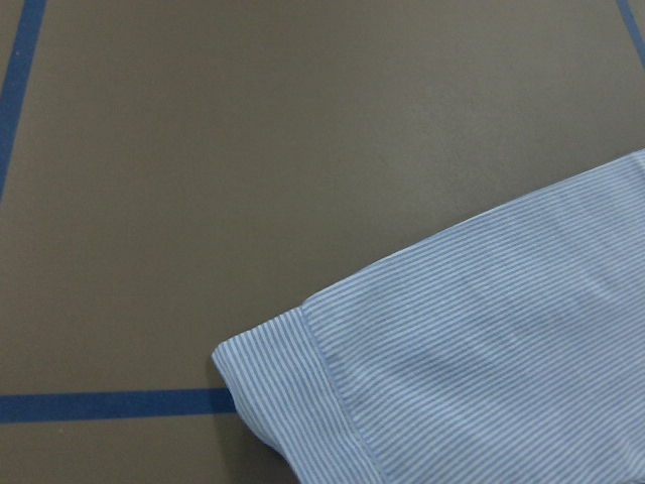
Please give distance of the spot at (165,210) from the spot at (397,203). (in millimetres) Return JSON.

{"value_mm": 114}

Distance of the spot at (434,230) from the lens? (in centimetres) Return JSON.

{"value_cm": 24.3}

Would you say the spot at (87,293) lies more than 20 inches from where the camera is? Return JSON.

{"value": false}

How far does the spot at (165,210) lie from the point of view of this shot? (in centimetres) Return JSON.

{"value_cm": 21.2}

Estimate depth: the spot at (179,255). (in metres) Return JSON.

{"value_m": 0.206}

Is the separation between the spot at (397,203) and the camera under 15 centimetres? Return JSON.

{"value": false}

